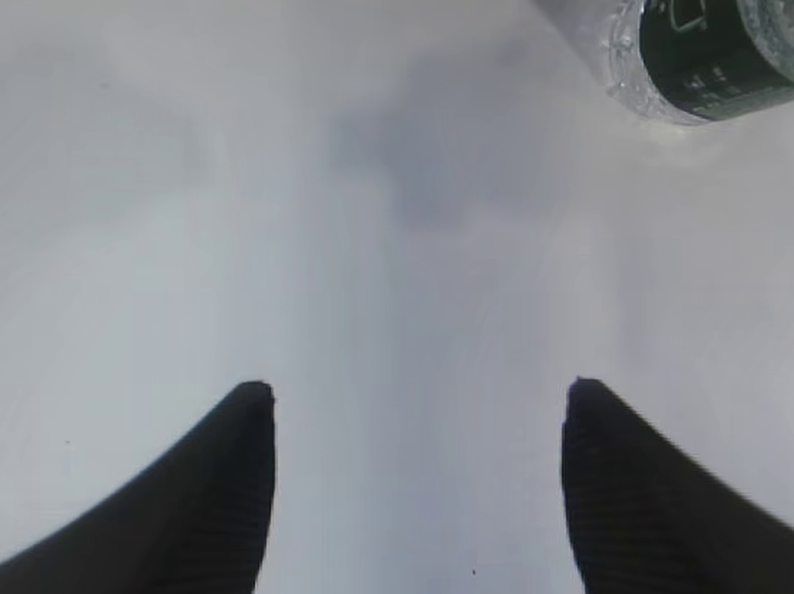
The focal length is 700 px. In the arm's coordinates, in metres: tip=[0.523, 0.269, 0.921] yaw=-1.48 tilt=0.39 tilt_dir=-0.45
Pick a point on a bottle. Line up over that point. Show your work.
Bottle: at (753, 26)
Where the gripper would land: (338, 320)
Gap right in the image ≈ 0.100 m
Gap up in the image ≈ 0.088 m
Image right, in the arm's axes = (cos(yaw), sin(yaw)) = (cos(-1.48), sin(-1.48)) = (0.091, -0.996)
Image up, in the arm's axes = (-sin(yaw), cos(yaw)) = (0.996, 0.091)
Move = gap right * image right + gap up * image up = 0.100 * (0.091, -0.996) + 0.088 * (0.996, 0.091) = (0.097, -0.092) m
New position = tip + move = (0.523, 0.269) + (0.097, -0.092) = (0.620, 0.177) m
Length of the move = sqrt(0.097^2 + (-0.092)^2) = 0.134 m
Lined up to begin with (within 0.02 m)? 0.134 >= 0.02, so no
